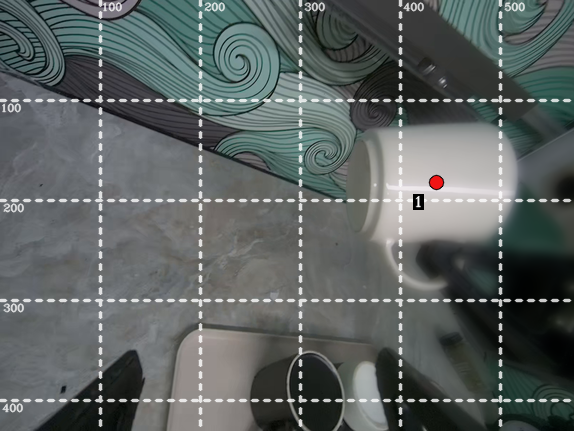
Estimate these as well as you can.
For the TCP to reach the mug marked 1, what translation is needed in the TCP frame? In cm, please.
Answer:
right by 11.2 / up by 4.1 / forward by 8.1
